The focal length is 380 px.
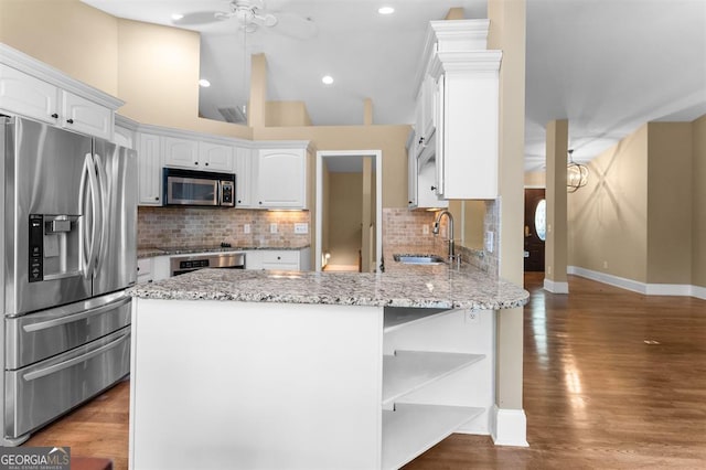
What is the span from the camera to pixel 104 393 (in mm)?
2619

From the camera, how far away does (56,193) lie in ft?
7.16

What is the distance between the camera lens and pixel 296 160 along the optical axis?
4.62 meters

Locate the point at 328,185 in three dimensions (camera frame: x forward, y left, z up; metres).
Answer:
(9.57, 0.63, 1.24)

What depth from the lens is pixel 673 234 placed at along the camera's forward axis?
621cm

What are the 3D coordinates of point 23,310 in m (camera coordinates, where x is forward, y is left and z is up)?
(2.02, 1.76, -0.40)

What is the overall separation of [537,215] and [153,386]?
1025 cm

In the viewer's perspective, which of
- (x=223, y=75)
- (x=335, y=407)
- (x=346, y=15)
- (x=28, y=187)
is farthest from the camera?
(x=223, y=75)

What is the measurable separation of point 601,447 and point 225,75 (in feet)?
19.0

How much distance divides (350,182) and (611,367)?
24.6ft

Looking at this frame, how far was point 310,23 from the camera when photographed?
3229 millimetres

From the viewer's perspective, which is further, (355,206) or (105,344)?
(355,206)

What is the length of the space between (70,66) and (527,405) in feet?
15.4

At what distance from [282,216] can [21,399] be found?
10.7 feet

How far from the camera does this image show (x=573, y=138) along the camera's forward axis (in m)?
7.26

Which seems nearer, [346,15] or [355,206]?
[346,15]

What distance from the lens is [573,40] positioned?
3908mm

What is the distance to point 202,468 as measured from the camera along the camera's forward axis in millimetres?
1627

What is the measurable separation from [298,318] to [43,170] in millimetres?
1737

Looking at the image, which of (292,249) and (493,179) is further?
(292,249)

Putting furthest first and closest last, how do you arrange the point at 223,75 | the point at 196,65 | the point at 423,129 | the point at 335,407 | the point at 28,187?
the point at 223,75
the point at 196,65
the point at 423,129
the point at 28,187
the point at 335,407

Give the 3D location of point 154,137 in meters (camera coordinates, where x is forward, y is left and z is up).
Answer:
(3.99, 2.09, 1.03)

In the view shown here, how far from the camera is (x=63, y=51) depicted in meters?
3.36
